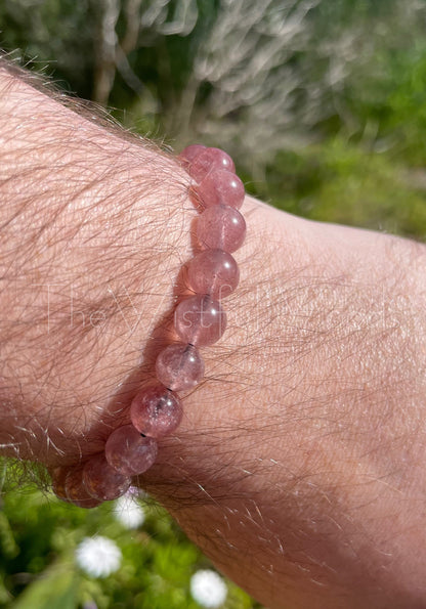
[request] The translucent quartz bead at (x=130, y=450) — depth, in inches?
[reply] 6.3
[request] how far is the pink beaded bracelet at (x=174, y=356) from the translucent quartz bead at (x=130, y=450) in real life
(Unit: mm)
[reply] 17
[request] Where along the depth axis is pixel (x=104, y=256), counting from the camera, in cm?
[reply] 15.8
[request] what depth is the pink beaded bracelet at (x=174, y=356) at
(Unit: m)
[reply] 0.157
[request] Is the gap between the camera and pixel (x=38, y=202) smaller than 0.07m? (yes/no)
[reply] No
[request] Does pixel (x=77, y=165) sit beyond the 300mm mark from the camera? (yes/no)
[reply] No
